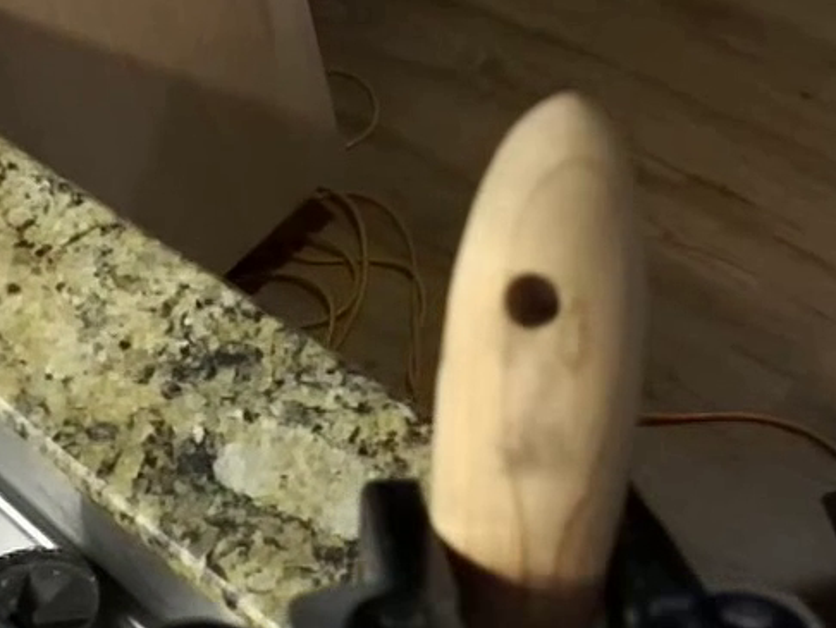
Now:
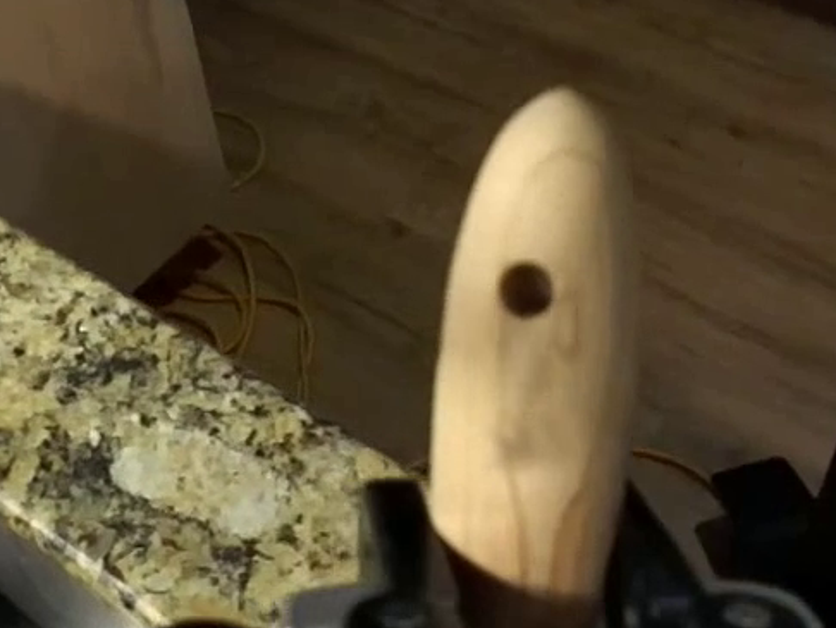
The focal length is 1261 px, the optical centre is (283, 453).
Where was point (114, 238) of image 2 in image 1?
[225, 203]
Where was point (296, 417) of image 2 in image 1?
[400, 414]
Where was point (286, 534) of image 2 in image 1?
hidden
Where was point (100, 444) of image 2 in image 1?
[204, 440]
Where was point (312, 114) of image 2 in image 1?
[427, 71]
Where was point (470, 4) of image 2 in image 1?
out of view
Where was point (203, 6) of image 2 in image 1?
out of view
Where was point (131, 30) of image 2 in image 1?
out of view
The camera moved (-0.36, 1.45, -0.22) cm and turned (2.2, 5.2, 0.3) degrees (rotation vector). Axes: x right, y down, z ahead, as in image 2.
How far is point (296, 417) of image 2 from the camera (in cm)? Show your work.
Match in image 1: (400, 414)
Lens distortion: small
Corrected for the turn = (400, 414) rotated by (-2.2, -5.2, -0.3) degrees = (285, 462)
Disparity in y = 462 - 417 = 45 px
Pixels from centre = 462 - 453 = 9 px
Depth = (focal length * move down - pixels from centre * move ahead) / disparity = (1261 * 1.45 - 9 * (-0.22)) / 45 = (1828.45 - (-1.98)) / 45 = 1830.43 / 45 = 40.7 cm
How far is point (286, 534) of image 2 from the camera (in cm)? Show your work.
Match in image 1: hidden, so can't triangulate
Depth by eye ~ 39.2 cm
